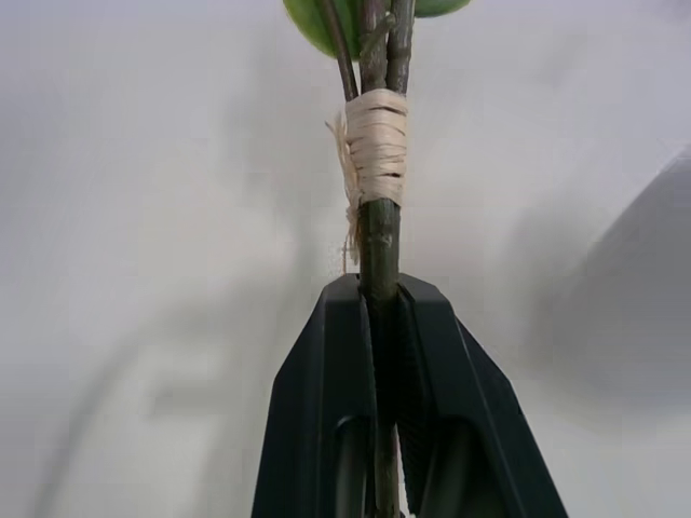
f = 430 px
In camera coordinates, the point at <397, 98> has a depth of 0.085 m.
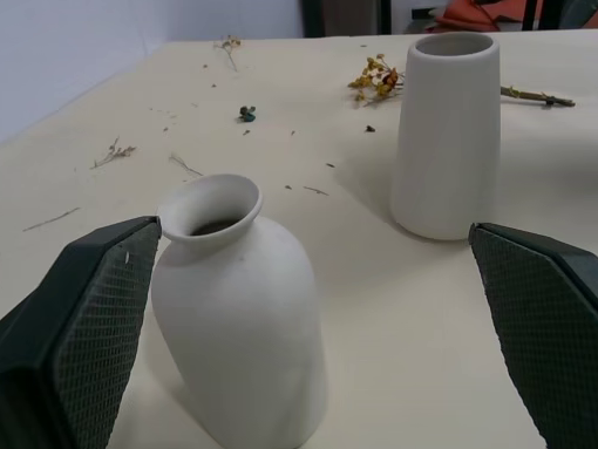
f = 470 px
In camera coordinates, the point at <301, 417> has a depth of 0.207 m.
